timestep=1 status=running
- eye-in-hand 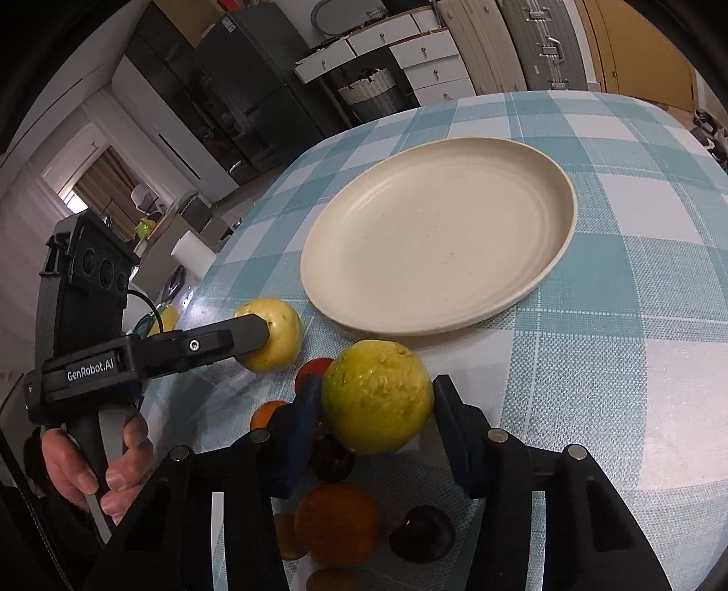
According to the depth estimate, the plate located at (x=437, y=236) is 7.6 inches from the camera.
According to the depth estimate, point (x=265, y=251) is 12.3 inches from the camera.
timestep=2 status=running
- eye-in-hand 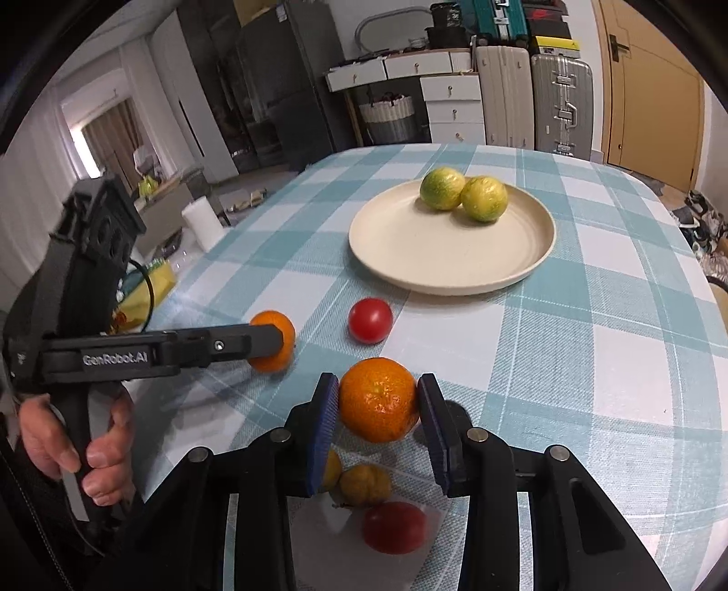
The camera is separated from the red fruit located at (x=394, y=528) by 4.1 inches.
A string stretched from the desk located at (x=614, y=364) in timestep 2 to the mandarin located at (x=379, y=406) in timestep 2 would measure 6.9 inches.
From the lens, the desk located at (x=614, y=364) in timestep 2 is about 5.8 inches away.
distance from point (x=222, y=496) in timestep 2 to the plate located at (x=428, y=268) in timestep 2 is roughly 8.9 inches
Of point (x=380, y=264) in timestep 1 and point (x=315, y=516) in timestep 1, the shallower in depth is point (x=315, y=516) in timestep 1.
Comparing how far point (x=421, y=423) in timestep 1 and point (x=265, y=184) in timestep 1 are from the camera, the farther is point (x=265, y=184) in timestep 1.
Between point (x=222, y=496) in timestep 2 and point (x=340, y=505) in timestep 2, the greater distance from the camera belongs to point (x=340, y=505) in timestep 2.
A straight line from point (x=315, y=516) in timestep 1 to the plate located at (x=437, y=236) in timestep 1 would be 7.3 inches long.
